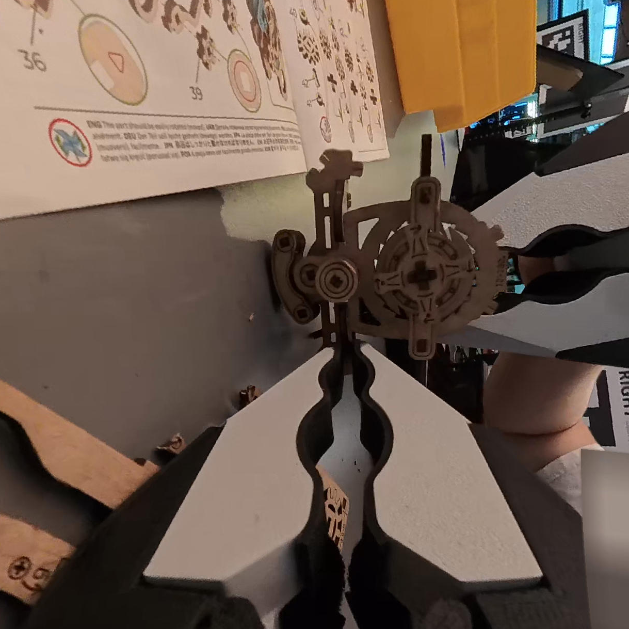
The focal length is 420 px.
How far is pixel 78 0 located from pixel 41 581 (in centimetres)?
10.5

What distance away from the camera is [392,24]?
35.4 cm

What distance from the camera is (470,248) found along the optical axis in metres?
0.13

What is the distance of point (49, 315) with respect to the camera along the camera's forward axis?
79mm

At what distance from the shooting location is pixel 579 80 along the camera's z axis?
3.550ft

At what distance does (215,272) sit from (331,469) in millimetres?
103

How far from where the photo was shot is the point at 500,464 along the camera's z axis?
7.7cm

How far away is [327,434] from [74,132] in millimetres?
81

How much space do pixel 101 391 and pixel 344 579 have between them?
156 millimetres

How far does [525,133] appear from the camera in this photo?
1.97m

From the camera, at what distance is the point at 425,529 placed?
6.5 cm

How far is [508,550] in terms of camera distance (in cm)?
5.9

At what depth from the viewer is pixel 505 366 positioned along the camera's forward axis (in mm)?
315

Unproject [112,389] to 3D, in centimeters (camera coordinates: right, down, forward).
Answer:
(-4.0, 1.7, 8.7)

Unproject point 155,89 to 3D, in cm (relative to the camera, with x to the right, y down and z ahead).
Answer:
(-3.5, -4.8, 10.9)

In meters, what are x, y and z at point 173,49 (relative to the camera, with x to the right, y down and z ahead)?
(-0.032, -0.060, 0.116)

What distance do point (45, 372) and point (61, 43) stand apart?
0.06m
